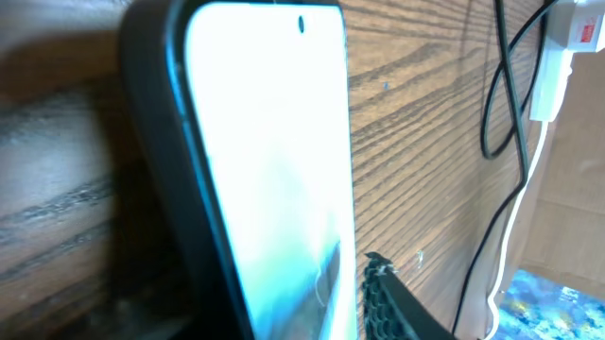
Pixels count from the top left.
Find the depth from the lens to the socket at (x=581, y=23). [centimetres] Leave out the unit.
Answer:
30
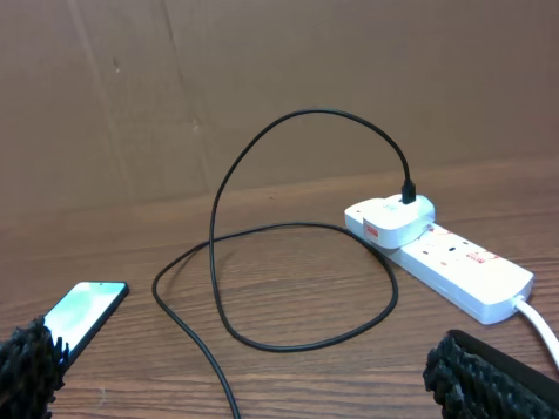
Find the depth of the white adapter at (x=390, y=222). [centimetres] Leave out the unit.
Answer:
38
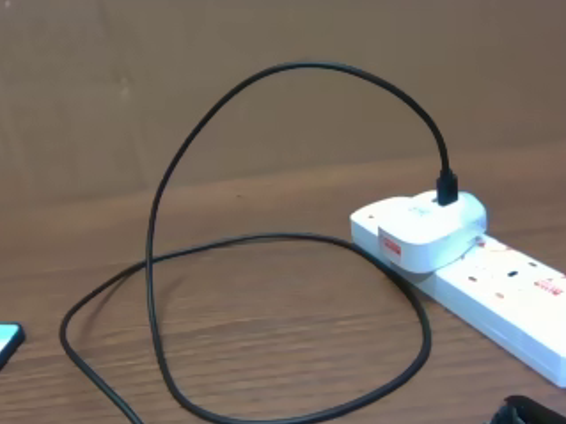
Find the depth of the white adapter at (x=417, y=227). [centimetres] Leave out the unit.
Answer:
39
